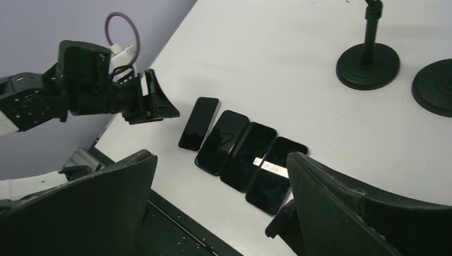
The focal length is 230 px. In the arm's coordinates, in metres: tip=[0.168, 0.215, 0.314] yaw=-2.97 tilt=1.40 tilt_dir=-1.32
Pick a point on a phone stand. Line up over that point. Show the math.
Phone stand: at (368, 66)
Going straight down, the gripper lands at: (296, 219)
Offset right in the image ≈ 0.182 m
Offset up in the image ≈ 0.274 m
Image right, in the arm's axes = (cos(yaw), sin(yaw)) = (cos(-2.97), sin(-2.97)) = (-0.985, -0.171)
Image up, in the arm's axes = (-sin(yaw), cos(yaw)) = (0.171, -0.985)
Move = offset right × image right + offset up × image up = 0.182 × (-0.985, -0.171) + 0.274 × (0.171, -0.985) = (-0.132, -0.301) m
New position = tip + move = (0.168, 0.215) + (-0.132, -0.301) = (0.036, -0.086) m
Length of the move = √((-0.132)² + (-0.301)²) = 0.329 m
Lined up already (within 0.02 m)? 0.329 ≥ 0.02, so no
